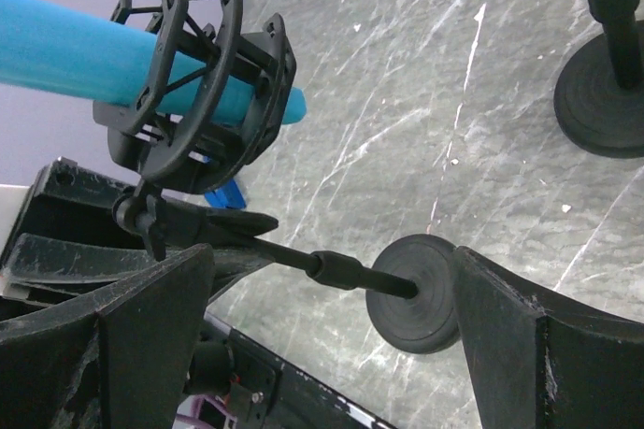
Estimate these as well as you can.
Query: If a reach ended at the microphone at x=35, y=50 instead of the mount at x=195, y=101, which way must the arm go to fix it, right or left? Format: JSON
Result: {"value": "right"}
Query: To move the mount at x=195, y=101 toward the frame edge it is already nearest, should the wrist yaw right or left? Format: JSON
Result: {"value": "right"}
